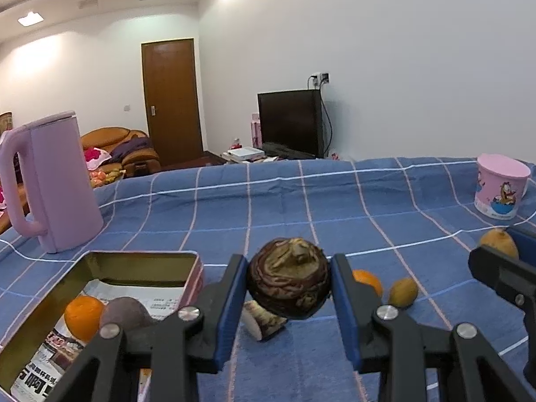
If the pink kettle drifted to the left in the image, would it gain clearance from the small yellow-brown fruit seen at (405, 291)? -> yes
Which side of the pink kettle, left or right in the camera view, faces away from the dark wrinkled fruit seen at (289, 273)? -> left
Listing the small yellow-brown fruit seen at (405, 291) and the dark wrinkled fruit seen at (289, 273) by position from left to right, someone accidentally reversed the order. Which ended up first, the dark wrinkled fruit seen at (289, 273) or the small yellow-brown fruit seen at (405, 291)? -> the small yellow-brown fruit
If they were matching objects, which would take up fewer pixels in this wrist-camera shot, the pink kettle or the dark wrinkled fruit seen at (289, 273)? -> the pink kettle
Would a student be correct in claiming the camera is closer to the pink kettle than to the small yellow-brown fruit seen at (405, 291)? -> no
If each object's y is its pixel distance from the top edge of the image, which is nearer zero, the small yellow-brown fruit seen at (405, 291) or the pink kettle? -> the pink kettle
